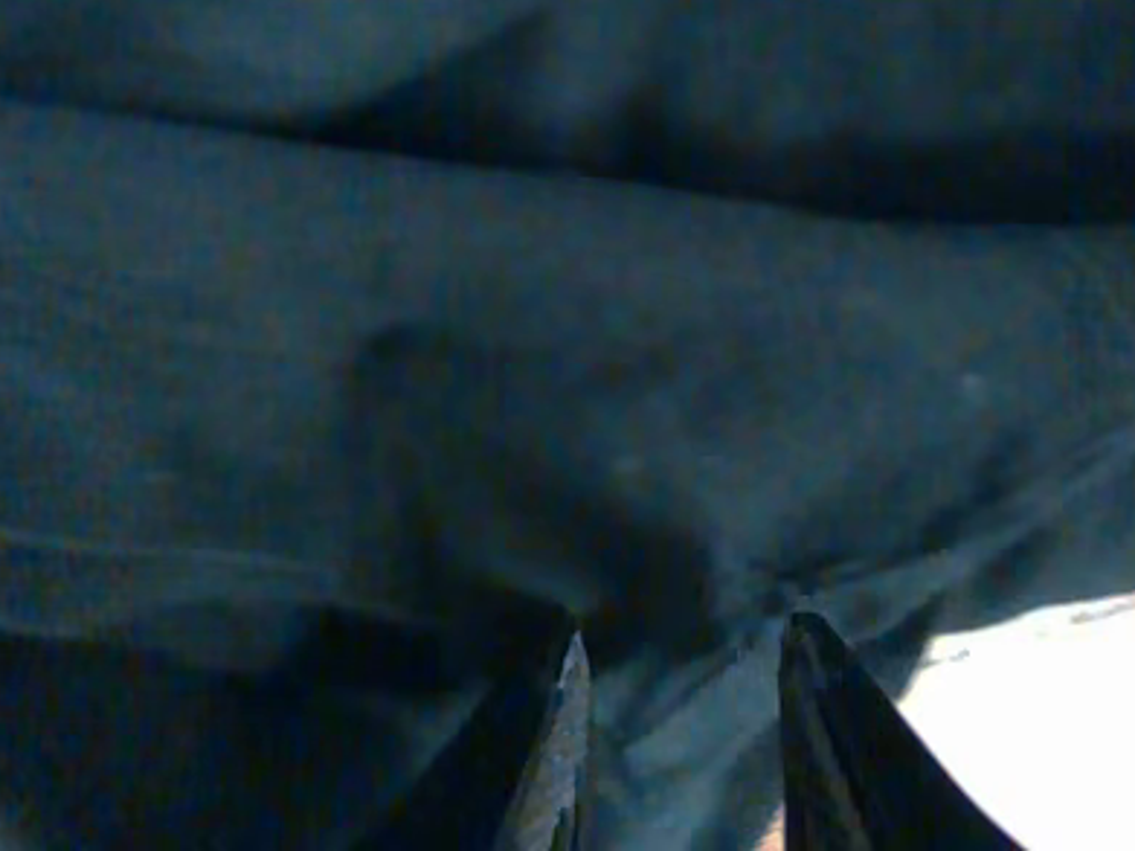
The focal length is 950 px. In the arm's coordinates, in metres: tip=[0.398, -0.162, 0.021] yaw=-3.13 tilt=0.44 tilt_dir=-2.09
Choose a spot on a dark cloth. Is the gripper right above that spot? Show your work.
Dark cloth: pixel (674, 222)
Going straight down, the gripper lands at: (634, 573)
Error right in the picture ~ 0.005 m
Error up in the picture ~ 0.045 m
Picture right, in the arm's axes = (cos(yaw), sin(yaw)) = (cos(-3.13), sin(-3.13)) = (-1.000, -0.012)
Picture up, in the arm's axes = (-sin(yaw), cos(yaw)) = (0.012, -1.000)
Move = error right * picture right + error up * picture up = 0.005 * (-1.000, -0.012) + 0.045 * (0.012, -1.000) = (-0.004, -0.045) m
Target = tip + move = (0.398, -0.162) + (-0.004, -0.045) = (0.394, -0.207) m
Distance to move = sqrt((-0.004)**2 + (-0.045)**2) = 0.045 m
Lined up (within 0.02 m)? 0.045 >= 0.02, so no
